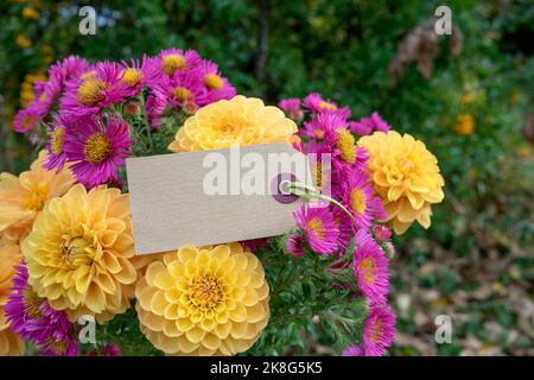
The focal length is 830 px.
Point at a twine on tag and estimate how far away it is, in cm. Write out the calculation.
Position in the image: (316, 196)
Edges: (288, 183), (356, 222)
Span in the image = √((356 - 288)² + (222 - 183)²) = 78 px
Physical span ≈ 4.4 cm
Depth = focal length · physical span / span in the image = 830 · 4.4 / 78 = 46.8 cm
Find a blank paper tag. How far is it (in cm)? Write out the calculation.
Position in the image: (211, 196)
Edges: (133, 210), (309, 179)
Span in the image = √((309 - 133)² + (210 - 179)²) = 179 px
Physical span ≈ 9.9 cm
Depth = focal length · physical span / span in the image = 830 · 9.9 / 179 = 45.9 cm
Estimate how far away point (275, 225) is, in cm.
46.8
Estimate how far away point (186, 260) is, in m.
0.456
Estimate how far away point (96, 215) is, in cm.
45.8
